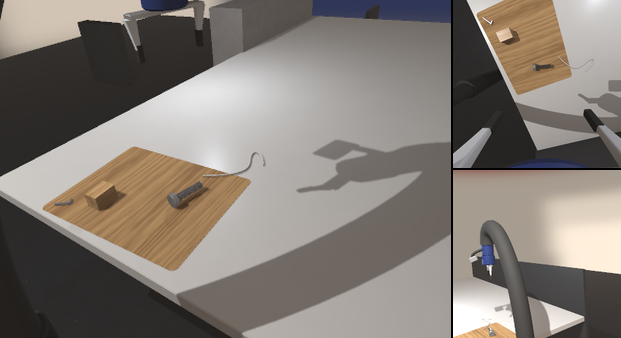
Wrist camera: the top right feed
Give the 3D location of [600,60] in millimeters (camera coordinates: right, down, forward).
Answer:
(285, -103, 360)

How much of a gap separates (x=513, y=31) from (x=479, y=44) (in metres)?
0.896

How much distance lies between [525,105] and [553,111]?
0.153 m

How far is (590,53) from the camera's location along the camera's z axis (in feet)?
1.165

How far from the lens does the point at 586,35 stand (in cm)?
33.6

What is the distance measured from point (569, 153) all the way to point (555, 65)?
19.70 inches

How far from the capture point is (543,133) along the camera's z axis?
0.510 metres

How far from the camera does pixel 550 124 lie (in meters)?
0.488

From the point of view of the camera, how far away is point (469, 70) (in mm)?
1131

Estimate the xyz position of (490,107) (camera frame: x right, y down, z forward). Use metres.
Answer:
(-0.645, 0.340, 1.285)

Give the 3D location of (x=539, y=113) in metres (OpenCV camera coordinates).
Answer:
(0.018, 0.165, 0.468)

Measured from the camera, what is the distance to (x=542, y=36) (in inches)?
13.77

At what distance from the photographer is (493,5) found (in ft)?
1.089

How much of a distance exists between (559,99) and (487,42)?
40.6 cm

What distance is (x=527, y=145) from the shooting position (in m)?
1.485

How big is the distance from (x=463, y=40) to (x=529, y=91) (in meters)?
1.092

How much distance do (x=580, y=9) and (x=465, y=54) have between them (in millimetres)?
1242

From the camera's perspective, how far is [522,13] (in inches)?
13.05
